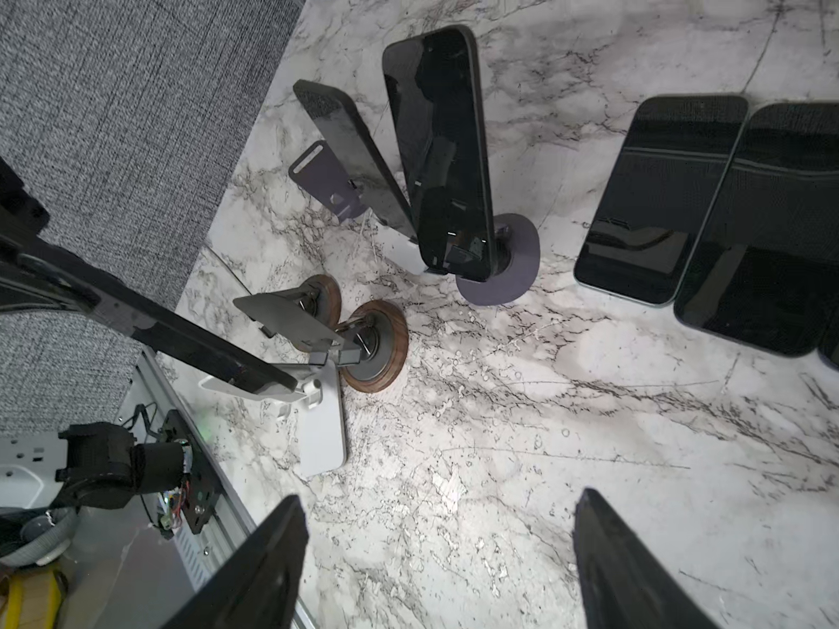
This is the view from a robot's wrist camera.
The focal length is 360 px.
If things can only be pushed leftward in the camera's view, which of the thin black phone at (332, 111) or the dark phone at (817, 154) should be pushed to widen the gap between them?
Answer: the thin black phone
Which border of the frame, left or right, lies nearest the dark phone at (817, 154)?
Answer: right
